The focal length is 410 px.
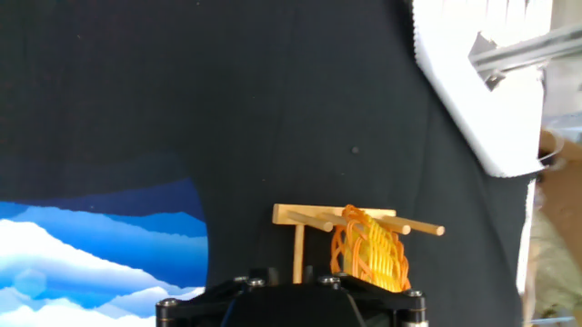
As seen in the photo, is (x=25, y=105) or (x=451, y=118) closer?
(x=25, y=105)

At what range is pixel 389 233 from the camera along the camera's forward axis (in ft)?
1.19

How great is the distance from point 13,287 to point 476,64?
60.1 cm

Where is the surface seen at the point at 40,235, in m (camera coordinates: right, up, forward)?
(-0.225, -0.059, 0.365)

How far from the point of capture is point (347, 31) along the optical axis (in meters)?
0.50

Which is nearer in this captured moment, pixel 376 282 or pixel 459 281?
pixel 376 282

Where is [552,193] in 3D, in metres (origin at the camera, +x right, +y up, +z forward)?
(1.121, -0.107, 1.790)

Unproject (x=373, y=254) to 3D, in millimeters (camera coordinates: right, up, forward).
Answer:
(60, -65, 311)

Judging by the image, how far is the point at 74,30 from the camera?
1.230ft

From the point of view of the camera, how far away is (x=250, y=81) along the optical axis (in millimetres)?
447

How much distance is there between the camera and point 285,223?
0.45 meters

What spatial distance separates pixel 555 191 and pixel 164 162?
1.86 metres

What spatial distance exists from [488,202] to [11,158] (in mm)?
580

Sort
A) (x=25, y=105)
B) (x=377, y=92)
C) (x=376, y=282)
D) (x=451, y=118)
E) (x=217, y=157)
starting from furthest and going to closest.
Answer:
(x=451, y=118) → (x=377, y=92) → (x=217, y=157) → (x=25, y=105) → (x=376, y=282)

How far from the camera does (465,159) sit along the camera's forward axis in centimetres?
57.7

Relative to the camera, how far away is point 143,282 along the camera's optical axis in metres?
0.40

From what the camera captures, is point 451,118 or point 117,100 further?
point 451,118

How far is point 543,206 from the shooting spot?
1817 millimetres

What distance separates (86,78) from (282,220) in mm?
235

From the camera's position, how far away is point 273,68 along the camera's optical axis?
45.8cm

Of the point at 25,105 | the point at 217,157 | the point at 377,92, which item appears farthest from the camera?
the point at 377,92

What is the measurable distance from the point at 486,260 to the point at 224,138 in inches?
16.47

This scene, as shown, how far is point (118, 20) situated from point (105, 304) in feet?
0.88
